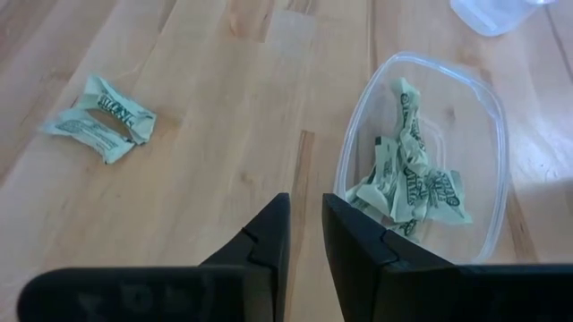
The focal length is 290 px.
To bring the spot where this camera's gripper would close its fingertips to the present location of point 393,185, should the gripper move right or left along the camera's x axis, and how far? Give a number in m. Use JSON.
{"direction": "right", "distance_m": 0.059}

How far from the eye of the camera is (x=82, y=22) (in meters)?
0.238

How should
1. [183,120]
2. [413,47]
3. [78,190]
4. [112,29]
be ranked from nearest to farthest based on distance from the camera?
[78,190]
[183,120]
[112,29]
[413,47]

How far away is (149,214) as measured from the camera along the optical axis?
18.3cm

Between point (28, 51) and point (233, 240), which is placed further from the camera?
point (28, 51)

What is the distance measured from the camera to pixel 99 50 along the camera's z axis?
0.752 feet

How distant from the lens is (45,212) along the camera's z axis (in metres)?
0.174

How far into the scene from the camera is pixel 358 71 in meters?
0.260

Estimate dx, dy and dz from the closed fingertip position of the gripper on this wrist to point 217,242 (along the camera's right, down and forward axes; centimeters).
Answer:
(-5.3, 3.3, 7.3)

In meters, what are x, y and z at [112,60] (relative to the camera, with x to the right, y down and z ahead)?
(-0.135, -0.079, 0.227)

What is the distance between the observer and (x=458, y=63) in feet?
0.927

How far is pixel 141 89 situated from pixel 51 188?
0.293ft

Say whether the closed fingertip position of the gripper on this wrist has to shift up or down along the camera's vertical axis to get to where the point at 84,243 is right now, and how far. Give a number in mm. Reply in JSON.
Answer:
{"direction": "down", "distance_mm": 31}

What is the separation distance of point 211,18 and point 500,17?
0.993 ft

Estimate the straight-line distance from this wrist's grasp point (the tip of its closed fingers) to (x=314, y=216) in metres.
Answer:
0.092

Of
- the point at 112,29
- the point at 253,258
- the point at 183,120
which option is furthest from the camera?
the point at 112,29

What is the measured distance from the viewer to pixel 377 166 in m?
0.195

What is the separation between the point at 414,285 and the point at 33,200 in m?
0.217

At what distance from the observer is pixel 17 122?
0.641 ft

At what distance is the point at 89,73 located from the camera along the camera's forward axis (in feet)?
0.719

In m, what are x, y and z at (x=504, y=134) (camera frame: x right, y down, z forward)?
(0.192, -0.023, 0.253)

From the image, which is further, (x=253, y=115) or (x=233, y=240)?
(x=253, y=115)

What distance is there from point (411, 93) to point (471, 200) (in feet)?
0.306

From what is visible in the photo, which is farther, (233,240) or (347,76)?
(347,76)

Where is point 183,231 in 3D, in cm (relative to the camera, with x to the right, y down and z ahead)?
(-6.3, 4.4, 18.2)

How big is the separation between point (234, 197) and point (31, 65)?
18.2 cm
